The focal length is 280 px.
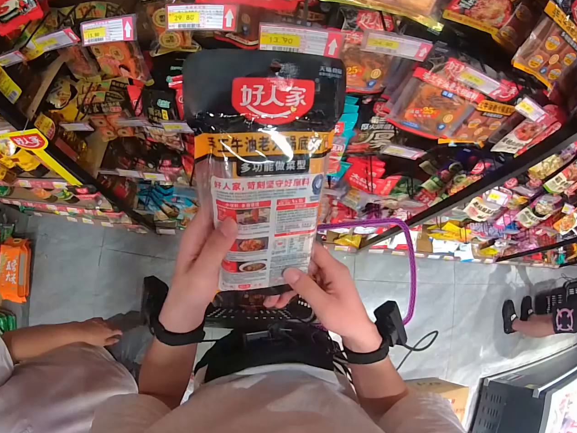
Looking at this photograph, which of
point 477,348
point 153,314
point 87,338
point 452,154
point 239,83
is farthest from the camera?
point 477,348

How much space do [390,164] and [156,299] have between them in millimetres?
883

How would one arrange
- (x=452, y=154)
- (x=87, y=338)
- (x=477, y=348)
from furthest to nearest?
(x=477, y=348)
(x=452, y=154)
(x=87, y=338)

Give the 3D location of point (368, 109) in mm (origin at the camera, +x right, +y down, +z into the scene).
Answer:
(219, -291, 707)

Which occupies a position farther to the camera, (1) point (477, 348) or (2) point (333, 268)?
(1) point (477, 348)

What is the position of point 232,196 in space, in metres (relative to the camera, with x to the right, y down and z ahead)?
(-0.048, -0.017, 0.234)

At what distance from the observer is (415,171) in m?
0.952

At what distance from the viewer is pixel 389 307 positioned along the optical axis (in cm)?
36.1

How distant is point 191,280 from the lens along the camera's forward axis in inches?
9.77

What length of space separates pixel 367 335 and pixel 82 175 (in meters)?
0.930

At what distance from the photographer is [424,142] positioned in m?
0.928

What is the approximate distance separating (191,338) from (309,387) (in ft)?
0.615

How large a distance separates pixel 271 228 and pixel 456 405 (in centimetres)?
166.8

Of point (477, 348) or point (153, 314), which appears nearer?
point (153, 314)

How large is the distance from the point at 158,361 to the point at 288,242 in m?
0.244

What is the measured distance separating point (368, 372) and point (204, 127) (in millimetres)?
379

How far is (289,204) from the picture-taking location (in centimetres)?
25.4

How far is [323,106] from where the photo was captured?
23.0 centimetres

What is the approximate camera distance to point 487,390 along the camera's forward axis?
130.5 centimetres

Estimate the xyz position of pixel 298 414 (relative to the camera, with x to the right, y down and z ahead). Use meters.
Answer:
(0.014, 0.248, 0.290)

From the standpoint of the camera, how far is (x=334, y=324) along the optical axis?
0.971ft

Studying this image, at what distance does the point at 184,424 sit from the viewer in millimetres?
240

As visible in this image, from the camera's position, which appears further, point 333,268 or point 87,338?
point 87,338
